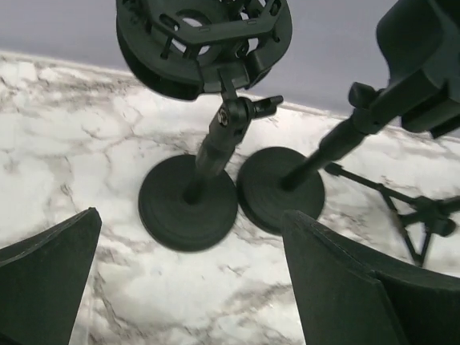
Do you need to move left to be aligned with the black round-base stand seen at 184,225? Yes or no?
yes
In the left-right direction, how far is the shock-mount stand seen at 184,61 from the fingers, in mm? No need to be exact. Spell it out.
five millimetres left
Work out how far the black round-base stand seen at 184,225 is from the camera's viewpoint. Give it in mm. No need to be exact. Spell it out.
three hundred twenty-four millimetres
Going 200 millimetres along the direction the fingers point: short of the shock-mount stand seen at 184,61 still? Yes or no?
no
